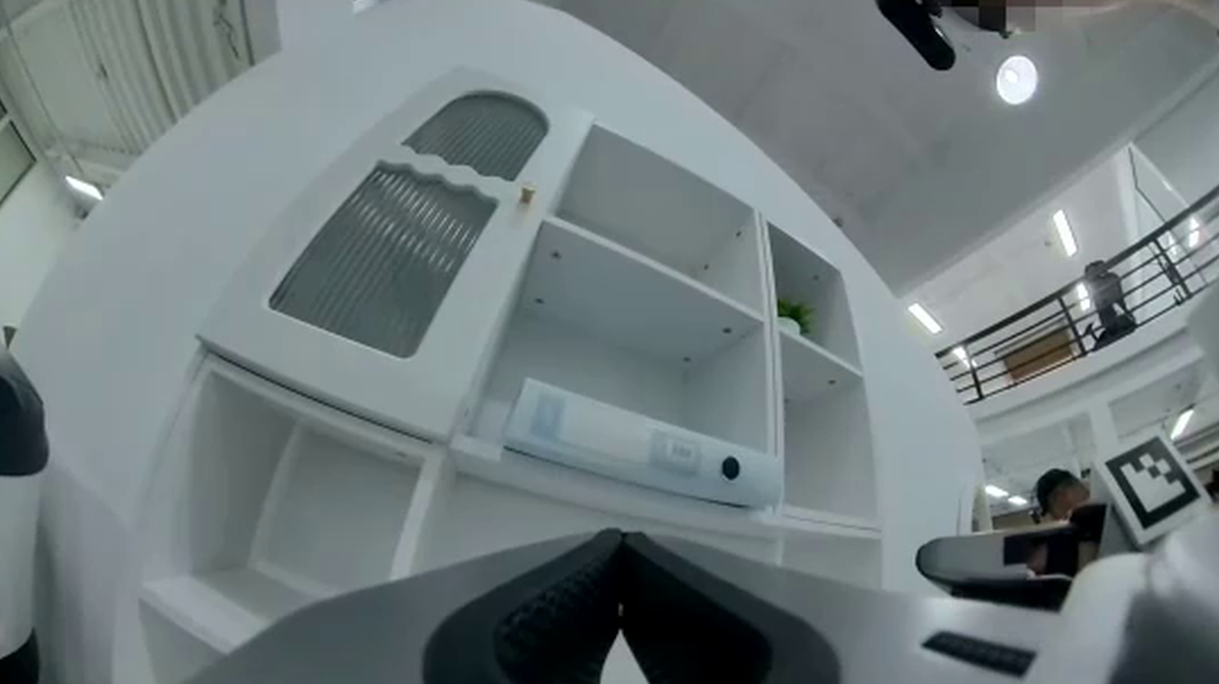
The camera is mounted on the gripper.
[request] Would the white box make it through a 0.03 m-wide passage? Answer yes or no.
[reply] no
